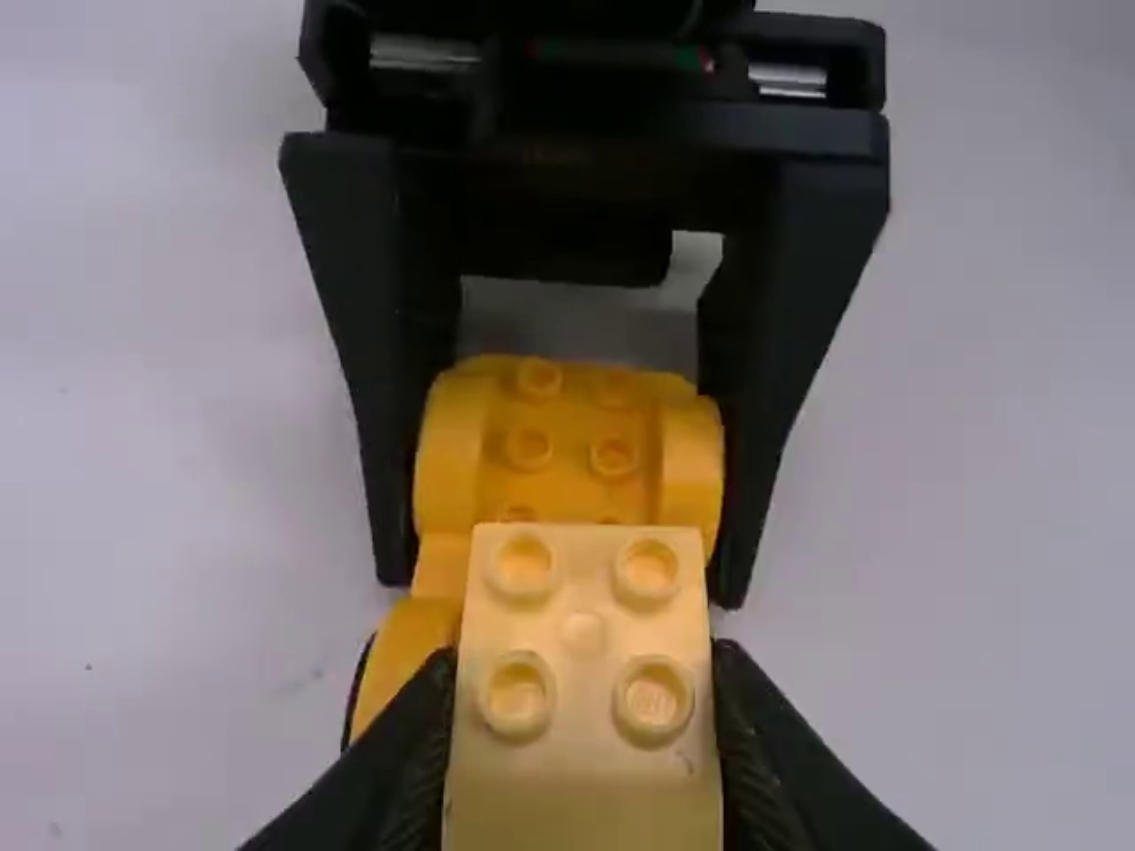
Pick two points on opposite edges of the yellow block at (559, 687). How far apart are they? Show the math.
Actual span ≈ 3.1 cm
Opposite edges: (458, 687), (710, 687)
Apparent span = 710 - 458 = 252 px
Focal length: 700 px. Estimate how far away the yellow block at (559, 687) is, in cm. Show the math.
Distance = focal length · actual span / apparent span = 700 · 3.1 / 252 = 8.6 cm
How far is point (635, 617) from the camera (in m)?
0.088
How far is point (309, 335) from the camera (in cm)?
17.0
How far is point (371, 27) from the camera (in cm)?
11.6
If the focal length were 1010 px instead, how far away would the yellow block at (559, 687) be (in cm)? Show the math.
Distance = focal length · actual span / apparent span = 1010 · 3.1 / 252 = 12.4 cm
